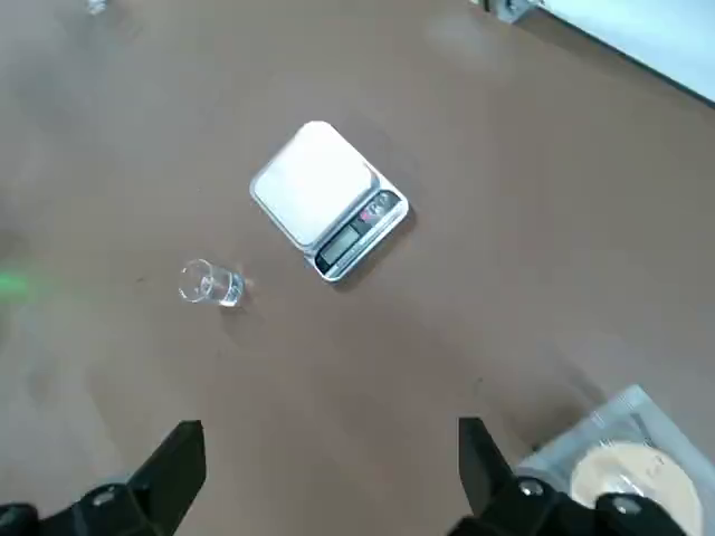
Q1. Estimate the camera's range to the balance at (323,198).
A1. Maybe 57.5 cm.

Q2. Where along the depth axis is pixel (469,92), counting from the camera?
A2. 57.5 cm, roughly.

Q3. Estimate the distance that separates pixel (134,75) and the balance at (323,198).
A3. Just about 54.2 cm.

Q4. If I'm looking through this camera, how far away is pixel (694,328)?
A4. I'd say 43.0 cm.

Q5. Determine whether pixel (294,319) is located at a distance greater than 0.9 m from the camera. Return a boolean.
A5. false

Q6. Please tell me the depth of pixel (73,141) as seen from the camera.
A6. Its depth is about 84.9 cm.

